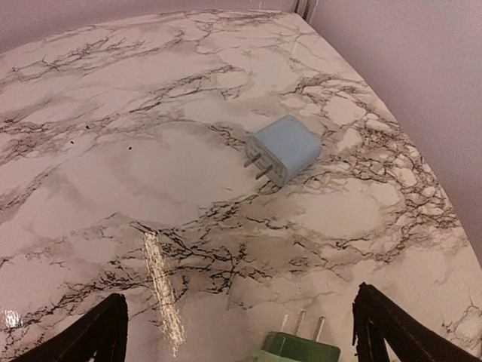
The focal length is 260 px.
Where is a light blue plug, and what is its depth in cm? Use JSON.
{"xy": [285, 148], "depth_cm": 18.2}
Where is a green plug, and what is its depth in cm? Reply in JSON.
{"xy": [303, 350], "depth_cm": 11.2}
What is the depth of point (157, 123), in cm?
21.4
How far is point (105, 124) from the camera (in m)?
0.207
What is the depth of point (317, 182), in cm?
20.3
